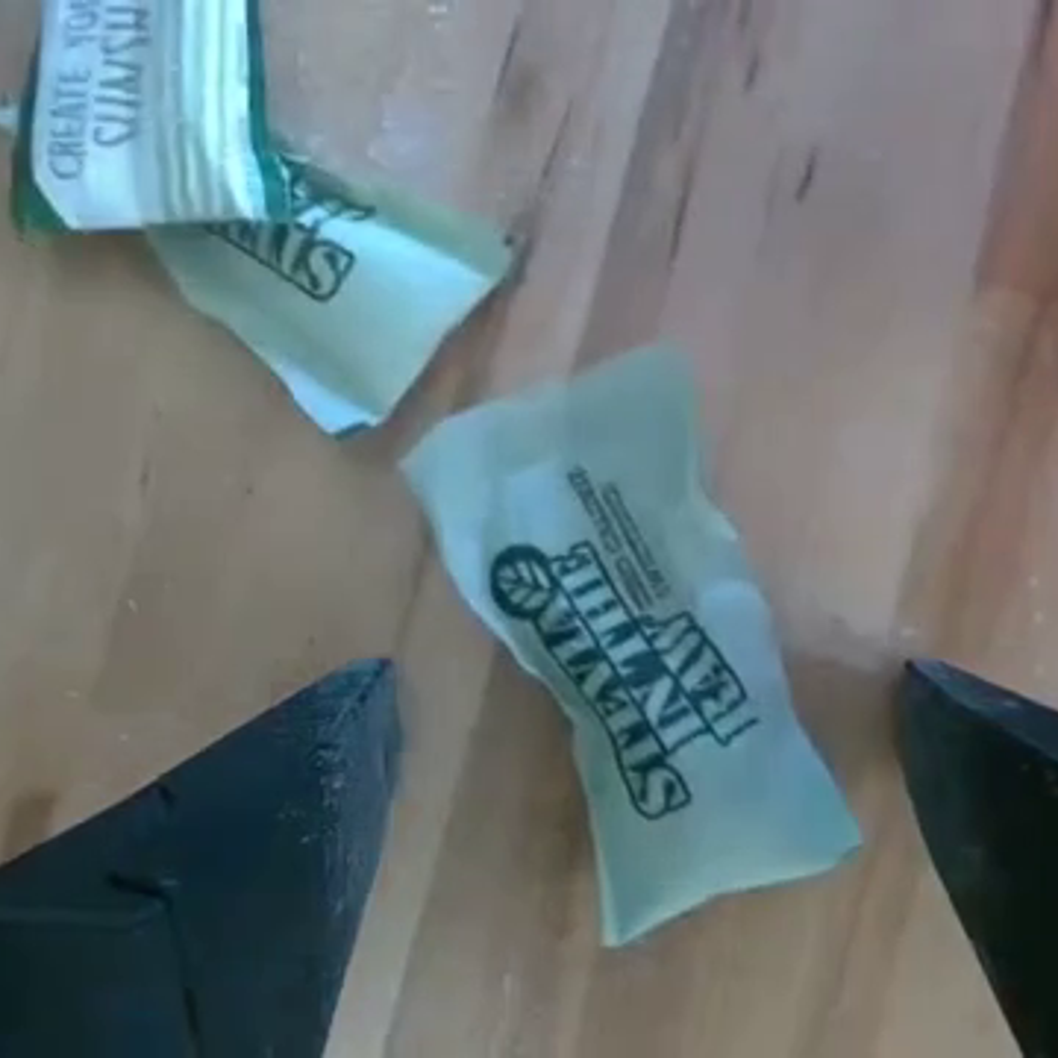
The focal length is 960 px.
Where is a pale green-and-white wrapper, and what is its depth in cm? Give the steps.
Pixel: (589, 542)
Endpoints: (535, 391), (722, 892)
Span in the image = sqrt((722 - 535)**2 + (892 - 391)**2) = 535 px
Real span ~ 5.9 cm
Distance = focal length * real span / span in the image = 960 * 5.9 / 535 = 10.6 cm
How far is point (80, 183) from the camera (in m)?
0.100
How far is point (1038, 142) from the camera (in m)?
0.116
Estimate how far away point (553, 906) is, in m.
0.106
